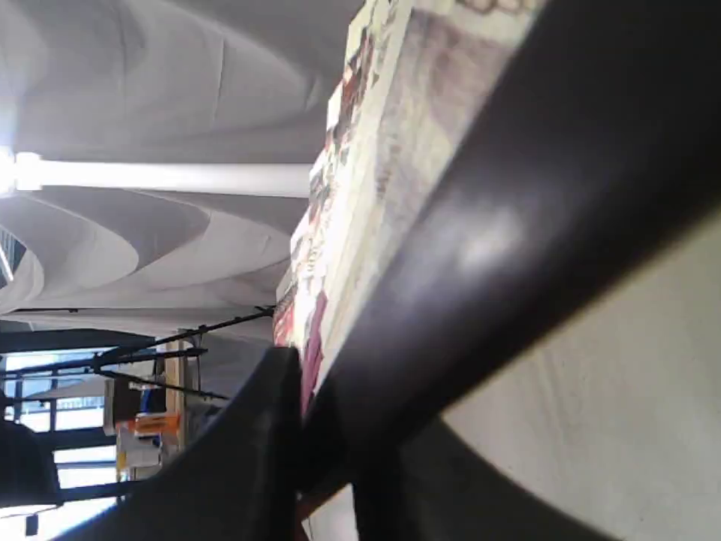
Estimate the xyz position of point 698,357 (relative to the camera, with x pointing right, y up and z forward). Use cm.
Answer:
(14.4, -3.7, 30.3)

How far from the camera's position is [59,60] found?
1.588 m

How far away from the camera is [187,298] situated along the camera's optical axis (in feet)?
9.618

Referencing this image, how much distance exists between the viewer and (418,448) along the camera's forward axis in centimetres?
8.3

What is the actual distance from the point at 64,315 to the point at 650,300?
3035 mm

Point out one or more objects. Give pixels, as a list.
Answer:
- fan [516, 187]

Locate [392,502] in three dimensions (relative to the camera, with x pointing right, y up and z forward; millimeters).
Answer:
(3, -26, 78)

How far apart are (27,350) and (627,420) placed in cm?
515.8

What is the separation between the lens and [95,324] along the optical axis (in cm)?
305.5

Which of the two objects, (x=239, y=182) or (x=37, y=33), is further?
(x=37, y=33)

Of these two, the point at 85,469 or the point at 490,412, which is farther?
the point at 85,469

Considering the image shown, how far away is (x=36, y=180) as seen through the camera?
522mm

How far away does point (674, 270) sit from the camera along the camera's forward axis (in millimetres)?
313

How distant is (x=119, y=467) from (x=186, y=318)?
94.4 cm

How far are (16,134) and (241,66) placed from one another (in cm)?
69.6

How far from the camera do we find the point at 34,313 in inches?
115.91

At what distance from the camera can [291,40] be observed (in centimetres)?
158.2

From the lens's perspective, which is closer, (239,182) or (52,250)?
(239,182)
